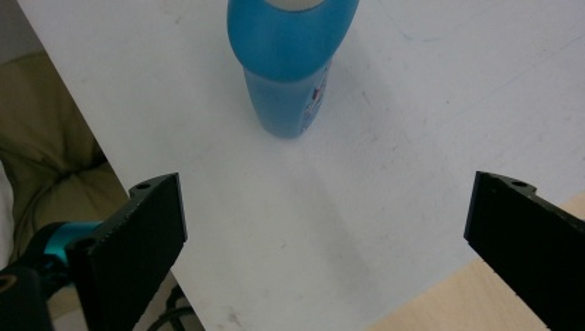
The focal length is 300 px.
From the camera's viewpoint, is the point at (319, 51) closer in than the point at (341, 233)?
Yes
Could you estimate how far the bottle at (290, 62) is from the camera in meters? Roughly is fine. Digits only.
0.13
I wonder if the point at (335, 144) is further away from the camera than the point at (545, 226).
Yes
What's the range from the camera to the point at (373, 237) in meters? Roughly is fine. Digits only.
0.27
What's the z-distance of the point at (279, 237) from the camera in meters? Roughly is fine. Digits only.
0.27
